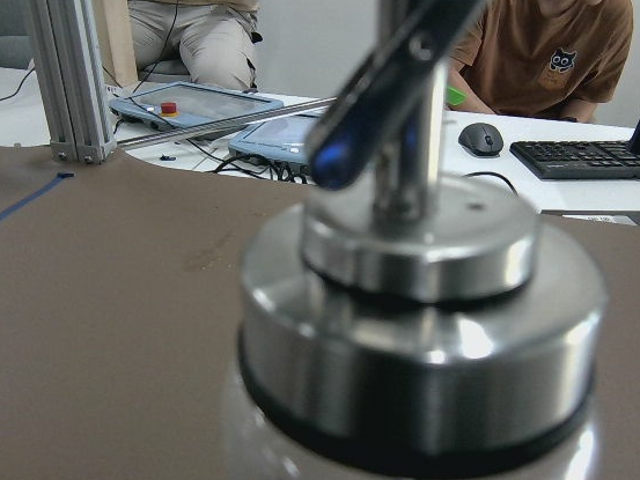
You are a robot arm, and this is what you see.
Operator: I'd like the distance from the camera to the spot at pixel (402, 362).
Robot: Approximately 13.2cm.
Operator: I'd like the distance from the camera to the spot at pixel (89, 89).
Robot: Approximately 56.1cm.
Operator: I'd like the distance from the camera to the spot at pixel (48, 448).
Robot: Approximately 29.2cm.
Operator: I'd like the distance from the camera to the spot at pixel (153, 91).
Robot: Approximately 114.3cm.
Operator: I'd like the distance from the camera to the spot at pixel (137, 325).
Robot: Approximately 38.1cm.
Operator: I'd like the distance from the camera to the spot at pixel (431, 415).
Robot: Approximately 13.6cm.
